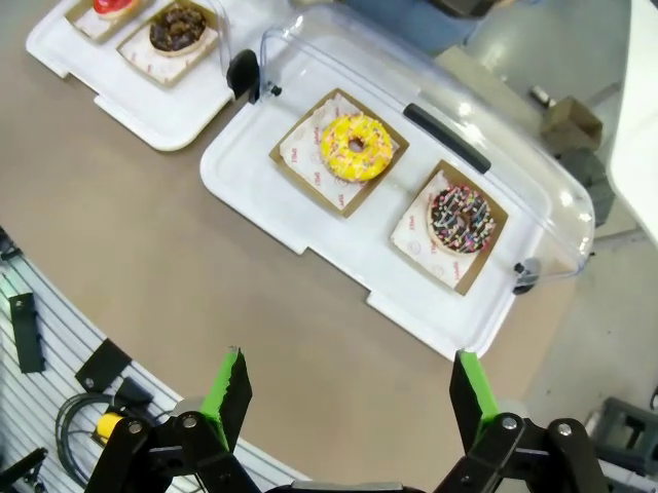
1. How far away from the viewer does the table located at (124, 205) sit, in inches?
Approximately 17.7 in.
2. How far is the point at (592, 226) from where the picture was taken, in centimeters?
Estimated at 36.6 cm.
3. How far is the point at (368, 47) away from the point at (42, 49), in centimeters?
Approximately 58.1 cm.
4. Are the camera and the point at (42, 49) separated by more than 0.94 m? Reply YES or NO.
NO
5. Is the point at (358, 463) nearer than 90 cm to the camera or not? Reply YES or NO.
YES
